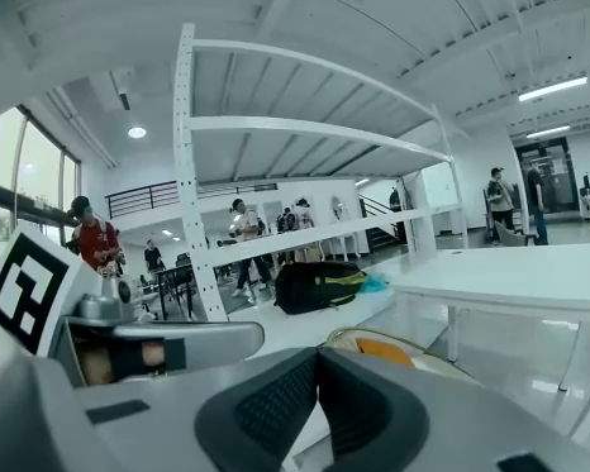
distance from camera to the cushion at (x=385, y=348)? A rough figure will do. 51 cm.
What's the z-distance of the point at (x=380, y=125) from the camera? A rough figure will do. 152 cm.
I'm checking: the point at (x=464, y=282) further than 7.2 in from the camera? Yes.
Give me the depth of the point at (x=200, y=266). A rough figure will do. 51 cm.
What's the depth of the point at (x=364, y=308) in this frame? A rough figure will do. 74 cm.
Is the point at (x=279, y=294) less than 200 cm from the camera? Yes.
